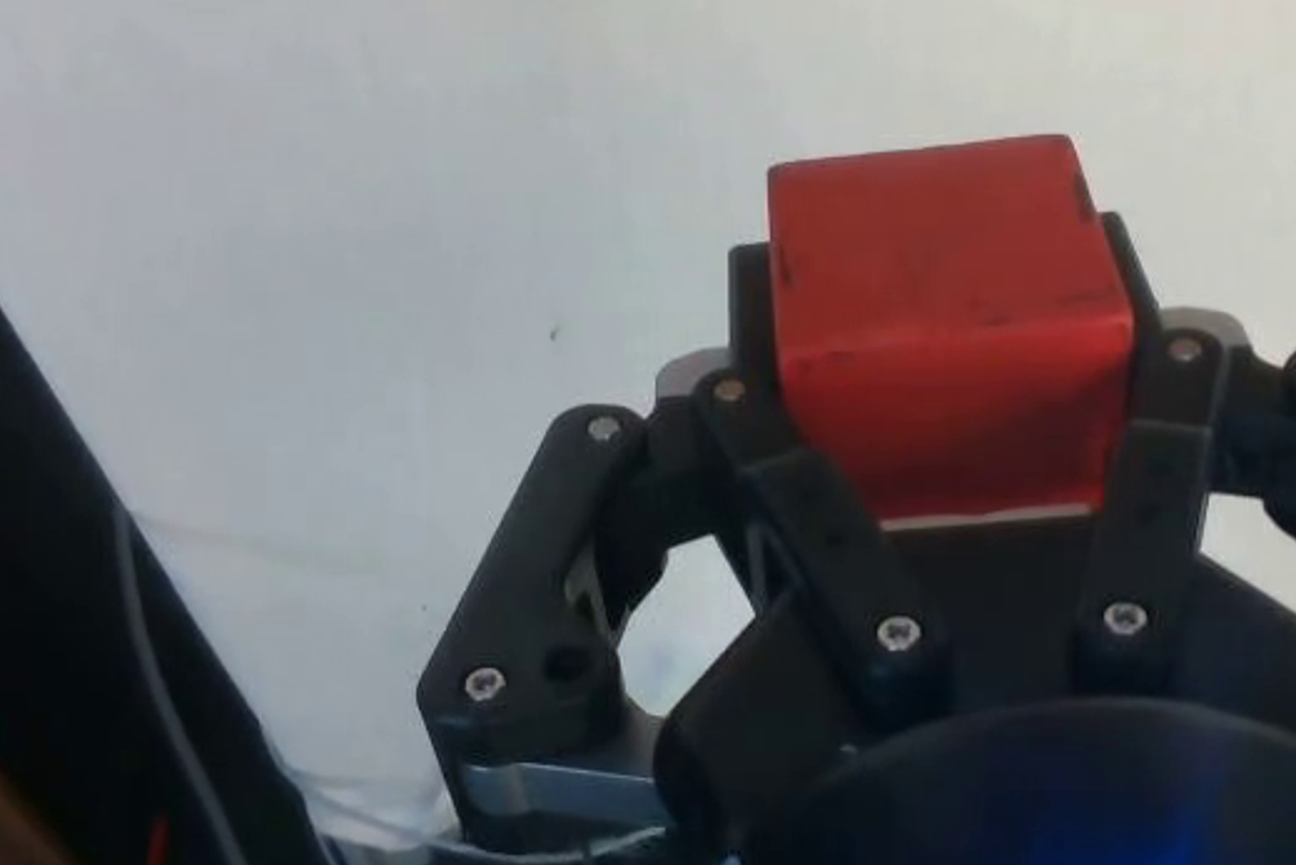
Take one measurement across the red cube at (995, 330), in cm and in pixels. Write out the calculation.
Real size ≈ 4.1 cm
Opposite edges: (777, 348), (1135, 320)
Apparent size = √((1135 - 777)² + (348 - 320)²) = 359 px
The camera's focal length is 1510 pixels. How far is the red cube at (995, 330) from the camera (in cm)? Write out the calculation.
Distance = focal length · real size / apparent size = 1510 · 4.1 / 359 = 17.2 cm
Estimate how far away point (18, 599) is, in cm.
102.1
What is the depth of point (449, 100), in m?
0.56
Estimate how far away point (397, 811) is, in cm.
93.4
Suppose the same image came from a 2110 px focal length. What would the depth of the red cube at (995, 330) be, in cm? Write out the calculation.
Distance = focal length · real size / apparent size = 2110 · 4.1 / 359 = 24.1 cm
